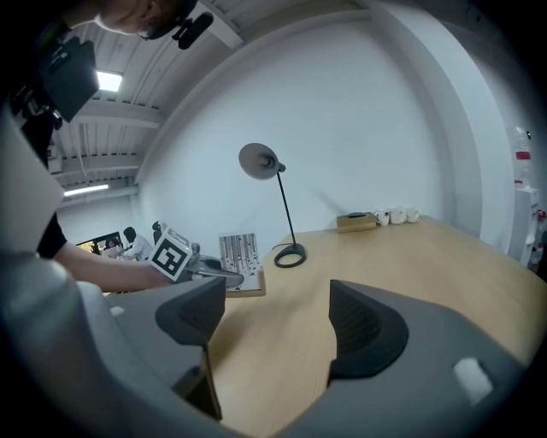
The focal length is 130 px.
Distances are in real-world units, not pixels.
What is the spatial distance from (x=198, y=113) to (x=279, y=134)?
46.24 inches

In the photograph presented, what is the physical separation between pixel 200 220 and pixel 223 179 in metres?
0.66

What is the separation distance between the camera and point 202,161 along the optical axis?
1.27 m

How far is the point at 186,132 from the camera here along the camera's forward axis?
1.31 metres

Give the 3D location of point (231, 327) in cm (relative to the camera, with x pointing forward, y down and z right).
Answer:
(25.6, 27.5, -10.7)

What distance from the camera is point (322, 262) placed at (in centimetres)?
48.0

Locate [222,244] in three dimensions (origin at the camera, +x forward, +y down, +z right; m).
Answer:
(0.271, 0.060, -0.113)

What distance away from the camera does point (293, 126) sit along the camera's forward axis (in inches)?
31.96

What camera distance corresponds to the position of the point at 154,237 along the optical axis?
6.904 feet

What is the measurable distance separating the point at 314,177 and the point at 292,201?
234 mm

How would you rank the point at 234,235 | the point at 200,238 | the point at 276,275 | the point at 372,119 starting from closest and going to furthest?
1. the point at 234,235
2. the point at 276,275
3. the point at 372,119
4. the point at 200,238

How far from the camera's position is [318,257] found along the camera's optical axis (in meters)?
0.52

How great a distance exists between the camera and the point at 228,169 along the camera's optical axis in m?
1.13

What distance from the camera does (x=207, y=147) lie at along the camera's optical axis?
3.935ft

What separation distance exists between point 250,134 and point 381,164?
3.258 ft

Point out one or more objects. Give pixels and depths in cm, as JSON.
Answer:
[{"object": "stand", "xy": [249, 293], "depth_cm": 25.6}, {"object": "small wooden box", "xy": [357, 222], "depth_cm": 67.9}]

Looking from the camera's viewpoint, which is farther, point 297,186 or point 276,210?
point 276,210

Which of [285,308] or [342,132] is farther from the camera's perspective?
[342,132]
